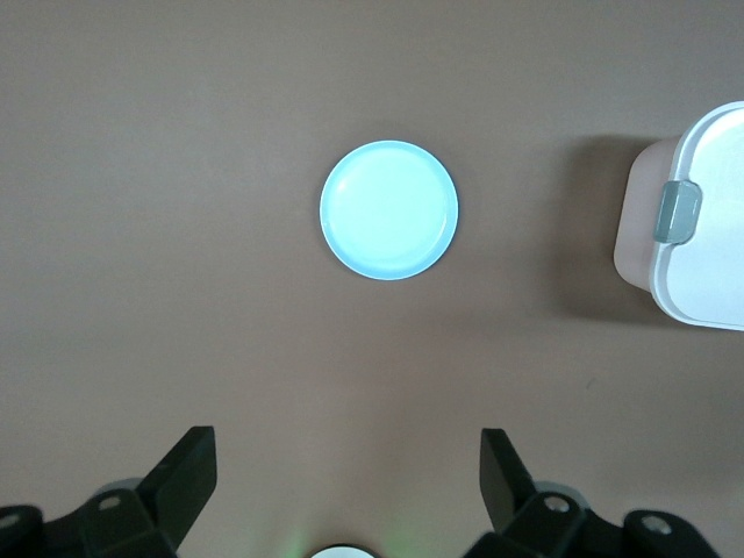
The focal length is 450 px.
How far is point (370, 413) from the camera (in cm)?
67.4
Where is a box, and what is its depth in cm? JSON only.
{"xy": [698, 222], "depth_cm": 46.9}
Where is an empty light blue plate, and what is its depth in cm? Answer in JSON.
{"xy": [388, 212], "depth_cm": 61.3}
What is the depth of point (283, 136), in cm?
60.0
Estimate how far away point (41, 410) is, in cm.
67.1
